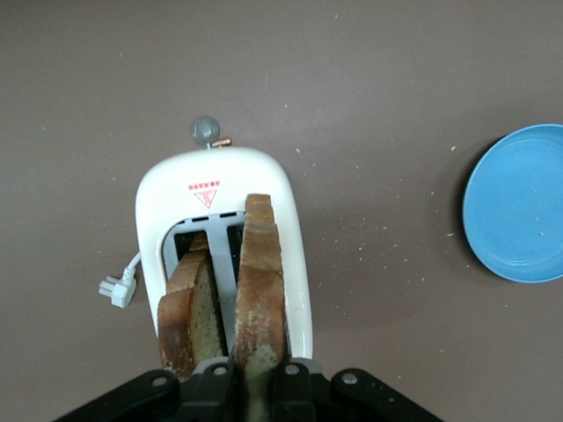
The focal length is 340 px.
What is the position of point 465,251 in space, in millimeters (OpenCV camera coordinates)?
(239, 49, 447)

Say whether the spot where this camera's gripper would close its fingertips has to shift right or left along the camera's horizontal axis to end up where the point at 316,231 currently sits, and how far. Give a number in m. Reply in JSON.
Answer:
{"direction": "right", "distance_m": 0.051}

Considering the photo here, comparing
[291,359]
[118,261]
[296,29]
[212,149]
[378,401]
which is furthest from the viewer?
[118,261]

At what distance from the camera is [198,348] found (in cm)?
21.6

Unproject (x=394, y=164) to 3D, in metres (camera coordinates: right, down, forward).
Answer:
(0.138, -0.063, 0.426)

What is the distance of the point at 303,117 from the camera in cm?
41.3

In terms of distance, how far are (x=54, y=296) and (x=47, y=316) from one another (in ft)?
0.091

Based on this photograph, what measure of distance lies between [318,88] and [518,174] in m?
0.276

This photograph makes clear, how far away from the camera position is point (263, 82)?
15.96 inches

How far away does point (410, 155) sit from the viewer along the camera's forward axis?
426 millimetres

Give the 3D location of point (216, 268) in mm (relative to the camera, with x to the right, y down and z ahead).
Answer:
(-54, 43, 272)

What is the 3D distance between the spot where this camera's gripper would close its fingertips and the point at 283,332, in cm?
4.9

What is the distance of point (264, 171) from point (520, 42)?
15.11 inches

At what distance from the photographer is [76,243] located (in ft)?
1.379

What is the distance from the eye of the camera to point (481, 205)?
0.430 metres

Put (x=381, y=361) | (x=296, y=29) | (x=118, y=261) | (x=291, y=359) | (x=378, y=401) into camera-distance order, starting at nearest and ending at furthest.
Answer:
(x=378, y=401), (x=291, y=359), (x=296, y=29), (x=118, y=261), (x=381, y=361)

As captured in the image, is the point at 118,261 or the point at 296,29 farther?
the point at 118,261

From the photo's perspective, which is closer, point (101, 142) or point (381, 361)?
point (101, 142)

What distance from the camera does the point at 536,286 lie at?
459 mm

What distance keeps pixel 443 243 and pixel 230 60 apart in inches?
13.90

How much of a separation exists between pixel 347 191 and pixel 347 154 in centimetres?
4.6

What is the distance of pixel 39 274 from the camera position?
0.423m

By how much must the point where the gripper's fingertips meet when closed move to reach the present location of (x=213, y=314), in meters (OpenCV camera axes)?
(-0.045, 0.015, 0.100)

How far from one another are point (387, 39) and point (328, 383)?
40.9 cm

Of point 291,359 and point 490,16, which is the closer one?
point 291,359

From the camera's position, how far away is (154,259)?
0.264 metres

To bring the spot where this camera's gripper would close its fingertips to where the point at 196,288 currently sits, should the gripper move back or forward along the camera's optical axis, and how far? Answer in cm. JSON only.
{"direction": "forward", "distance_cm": 7.0}
